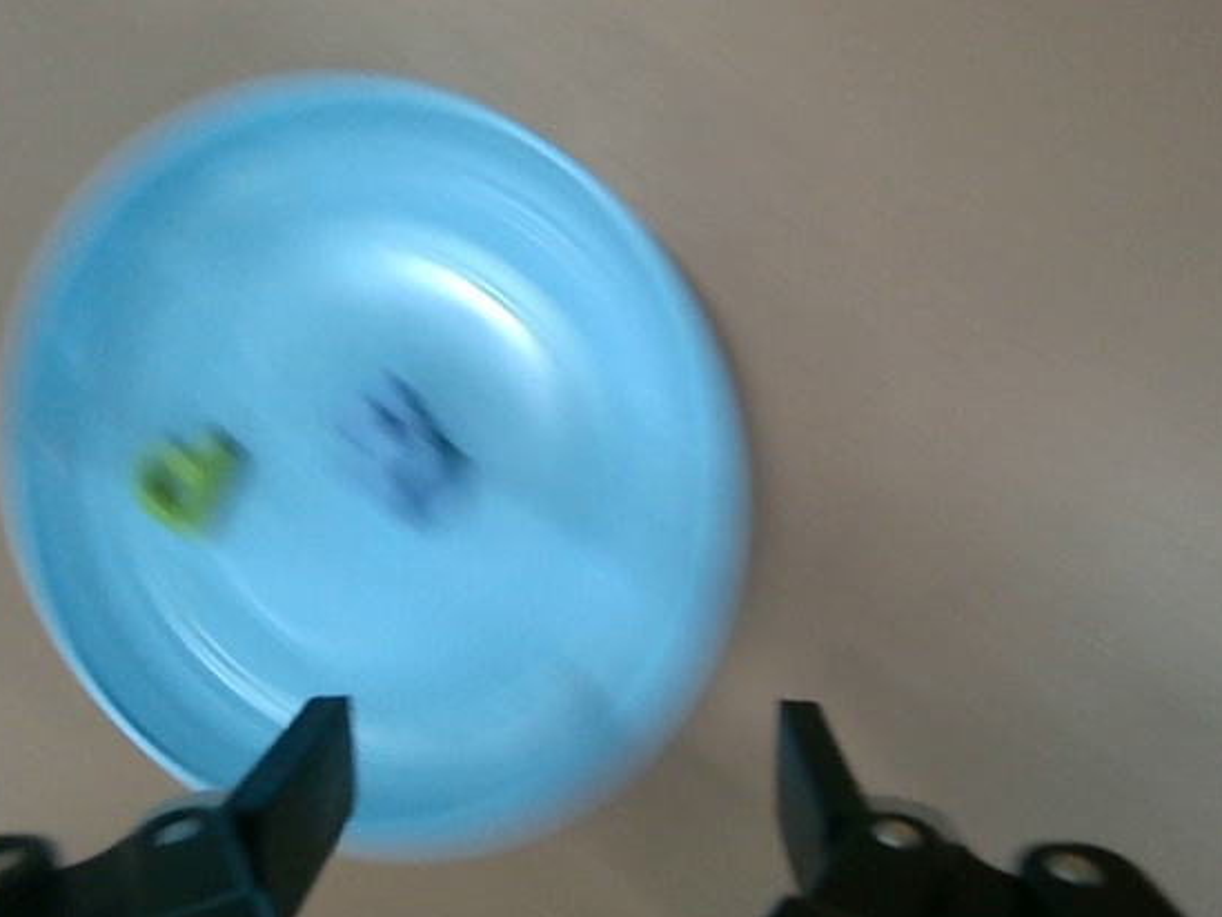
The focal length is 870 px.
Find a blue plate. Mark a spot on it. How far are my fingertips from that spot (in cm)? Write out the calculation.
Where the fingertips would meet: at (562, 761), depth ≈ 16.4 cm
Blue plate: at (370, 424), depth ≈ 23.9 cm
Ahead = object depth − fingertip depth = 23.9 − 16.4 = 7.5 cm
Right of the fingertips ≈ -5.8 cm
Down from the fingertips ≈ -6.5 cm
Distance = √(ahead² + right² + down²) = √(7.5² + (-5.8)² + (-6.5)²) = 11.5 cm
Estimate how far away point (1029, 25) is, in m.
0.21
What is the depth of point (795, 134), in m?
0.22
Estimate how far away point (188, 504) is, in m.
0.25
